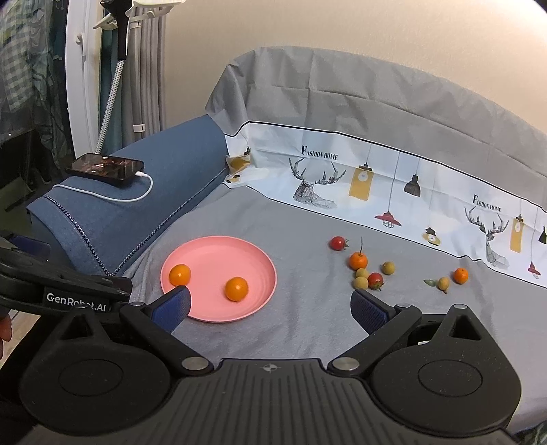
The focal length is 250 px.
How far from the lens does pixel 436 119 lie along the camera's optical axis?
62.4 cm

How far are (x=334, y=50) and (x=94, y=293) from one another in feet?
2.809

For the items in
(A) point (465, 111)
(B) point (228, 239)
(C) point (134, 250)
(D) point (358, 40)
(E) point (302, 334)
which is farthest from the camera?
(D) point (358, 40)

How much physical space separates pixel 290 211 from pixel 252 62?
19.85 inches

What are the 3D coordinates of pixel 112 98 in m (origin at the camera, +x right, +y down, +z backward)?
(-0.538, -0.440, -0.657)

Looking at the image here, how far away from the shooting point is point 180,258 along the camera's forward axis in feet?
1.486

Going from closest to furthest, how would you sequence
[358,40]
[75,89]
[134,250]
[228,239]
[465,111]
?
1. [134,250]
2. [228,239]
3. [465,111]
4. [358,40]
5. [75,89]

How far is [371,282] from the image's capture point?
45.9 cm

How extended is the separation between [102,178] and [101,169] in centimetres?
2.7

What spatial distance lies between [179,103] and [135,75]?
334 millimetres

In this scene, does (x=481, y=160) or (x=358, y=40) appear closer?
(x=481, y=160)

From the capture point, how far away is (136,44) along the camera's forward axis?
619mm

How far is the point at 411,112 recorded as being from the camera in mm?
638

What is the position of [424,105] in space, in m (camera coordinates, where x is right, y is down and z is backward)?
(0.470, -0.381, -0.620)

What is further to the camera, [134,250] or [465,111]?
[465,111]

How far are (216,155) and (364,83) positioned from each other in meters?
0.494

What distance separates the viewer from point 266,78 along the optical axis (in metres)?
0.706

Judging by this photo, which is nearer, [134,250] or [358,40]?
[134,250]

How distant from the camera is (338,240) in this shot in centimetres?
55.0

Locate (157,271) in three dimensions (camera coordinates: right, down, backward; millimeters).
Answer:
(-201, 74, -413)

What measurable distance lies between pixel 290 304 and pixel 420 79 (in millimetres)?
751

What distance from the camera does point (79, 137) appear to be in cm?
87.0

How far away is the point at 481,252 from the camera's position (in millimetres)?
552
